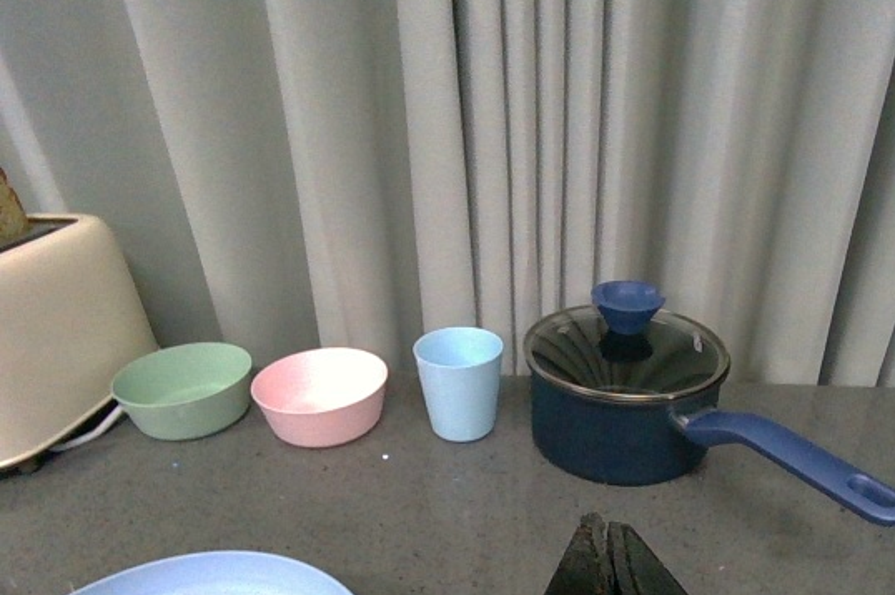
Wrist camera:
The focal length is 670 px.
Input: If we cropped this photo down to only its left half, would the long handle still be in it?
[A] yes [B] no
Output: [B] no
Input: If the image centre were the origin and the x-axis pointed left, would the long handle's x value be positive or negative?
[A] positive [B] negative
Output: [B] negative
